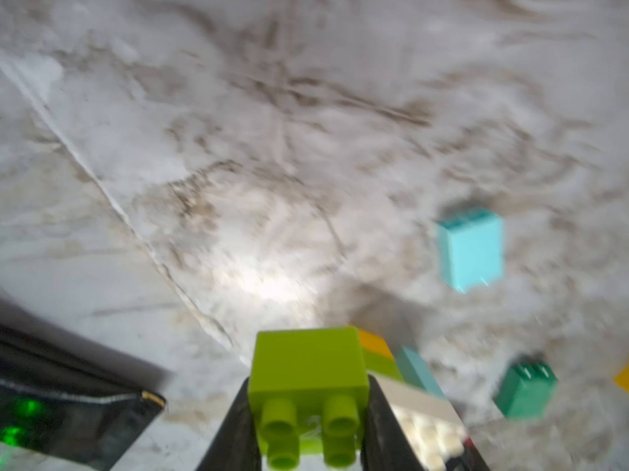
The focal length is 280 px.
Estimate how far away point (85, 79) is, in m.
0.13
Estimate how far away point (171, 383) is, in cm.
19.3
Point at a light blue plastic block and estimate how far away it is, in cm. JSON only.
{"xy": [471, 232], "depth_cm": 16.6}
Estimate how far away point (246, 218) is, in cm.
16.1
